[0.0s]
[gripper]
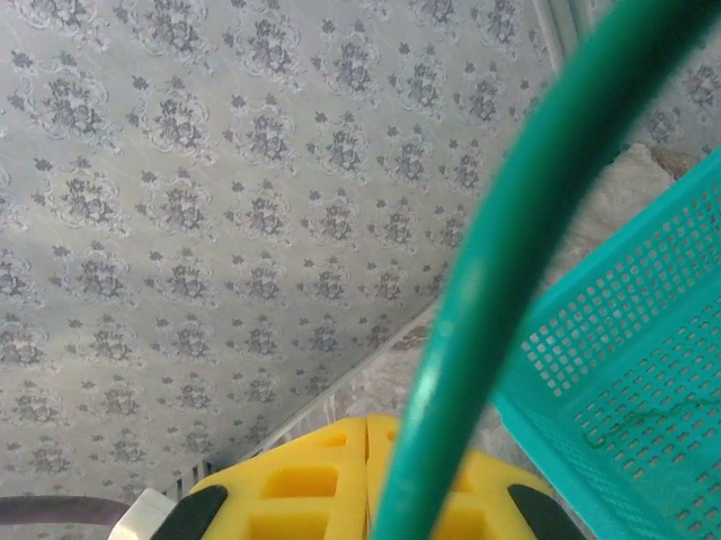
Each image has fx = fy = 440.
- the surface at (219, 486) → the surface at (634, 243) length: 39.9 cm
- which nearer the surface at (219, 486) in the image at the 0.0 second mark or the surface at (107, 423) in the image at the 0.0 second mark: the surface at (219, 486) in the image at the 0.0 second mark
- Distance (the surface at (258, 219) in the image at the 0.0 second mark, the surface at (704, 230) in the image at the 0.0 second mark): 43.3 cm
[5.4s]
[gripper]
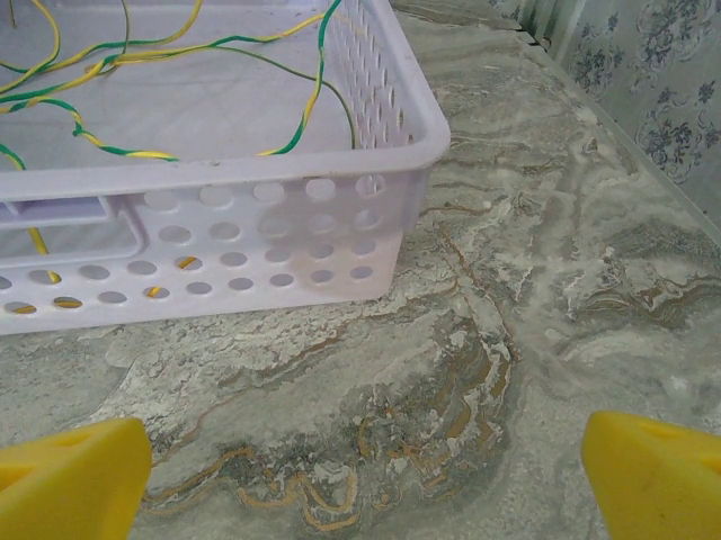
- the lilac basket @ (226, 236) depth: 13.1 cm
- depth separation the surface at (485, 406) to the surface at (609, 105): 22.1 cm
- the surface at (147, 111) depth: 26.0 cm
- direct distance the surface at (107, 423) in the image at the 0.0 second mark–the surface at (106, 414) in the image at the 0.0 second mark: 1.5 cm
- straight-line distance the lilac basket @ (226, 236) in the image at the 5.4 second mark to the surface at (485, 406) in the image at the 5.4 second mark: 10.9 cm
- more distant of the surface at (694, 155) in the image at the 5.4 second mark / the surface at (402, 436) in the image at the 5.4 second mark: the surface at (694, 155) in the image at the 5.4 second mark
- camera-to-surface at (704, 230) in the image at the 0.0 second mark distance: 38.1 cm
